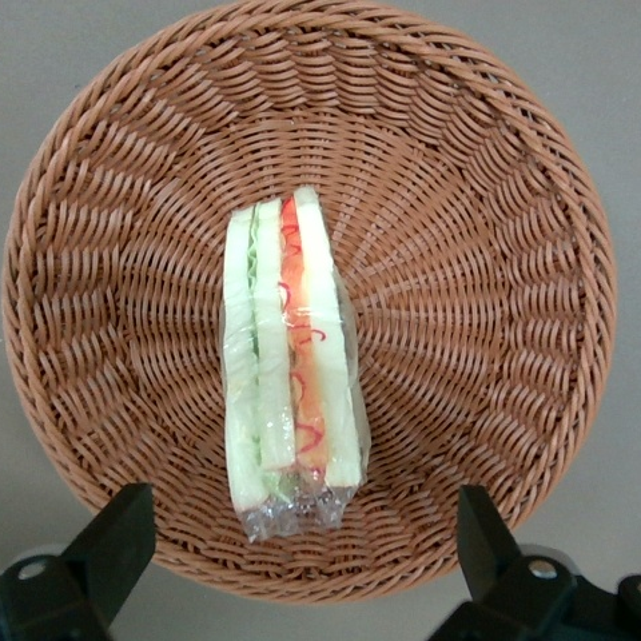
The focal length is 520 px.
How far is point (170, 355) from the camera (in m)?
0.29
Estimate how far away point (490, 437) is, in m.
0.28
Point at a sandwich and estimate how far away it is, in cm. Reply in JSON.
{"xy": [289, 362], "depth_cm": 20.0}
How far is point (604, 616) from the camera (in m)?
0.10
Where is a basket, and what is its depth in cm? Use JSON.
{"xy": [558, 267], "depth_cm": 25.1}
